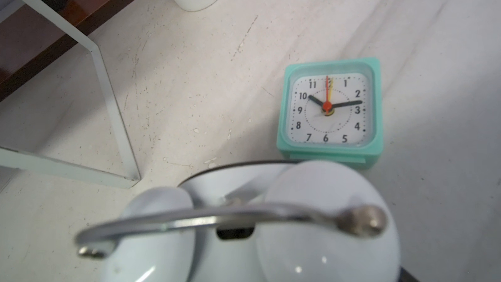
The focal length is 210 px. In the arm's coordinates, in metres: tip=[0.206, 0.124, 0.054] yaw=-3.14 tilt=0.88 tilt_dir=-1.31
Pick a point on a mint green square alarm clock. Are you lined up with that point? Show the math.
Mint green square alarm clock: at (329, 118)
Going straight down, the gripper lands at: (285, 253)
Error right in the picture ≈ 0.036 m
Error up in the picture ≈ 0.073 m
Picture right, in the arm's axes = (cos(yaw), sin(yaw)) = (cos(-3.14), sin(-3.14)) = (-1.000, -0.002)
Picture up, in the arm's axes = (-sin(yaw), cos(yaw)) = (0.002, -1.000)
Move = error right × picture right + error up × picture up = 0.036 × (-1.000, -0.002) + 0.073 × (0.002, -1.000) = (-0.036, -0.073) m
Goal = tip + move = (0.206, 0.124) + (-0.036, -0.073) = (0.170, 0.051) m
Distance to move = √((-0.036)² + (-0.073)²) = 0.081 m
Lined up (within 0.02 m)? 0.081 ≥ 0.02, so no
